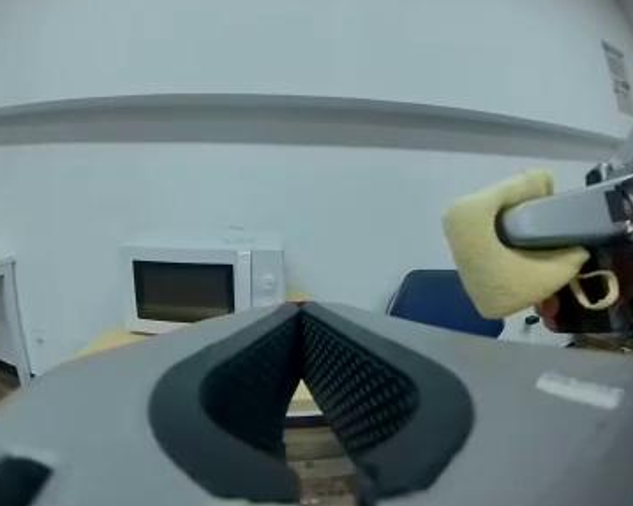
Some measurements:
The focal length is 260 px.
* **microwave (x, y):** (203,286)
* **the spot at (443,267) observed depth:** 122 centimeters
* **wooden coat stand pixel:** Not in the image
